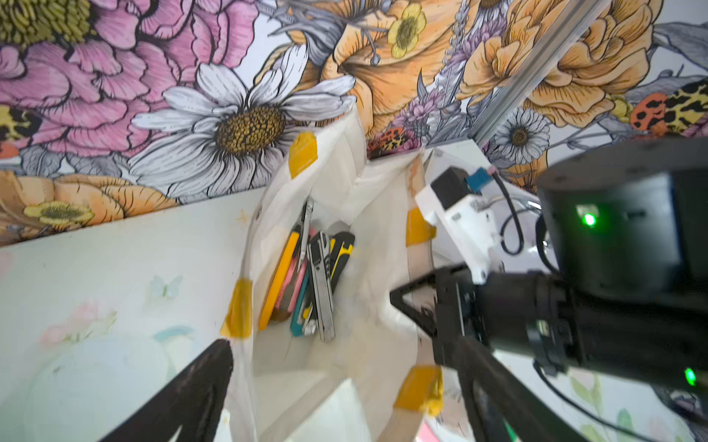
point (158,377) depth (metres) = 0.314
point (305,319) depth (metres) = 0.374
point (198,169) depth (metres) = 0.385
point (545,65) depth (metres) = 0.508
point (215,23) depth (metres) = 0.247
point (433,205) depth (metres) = 0.229
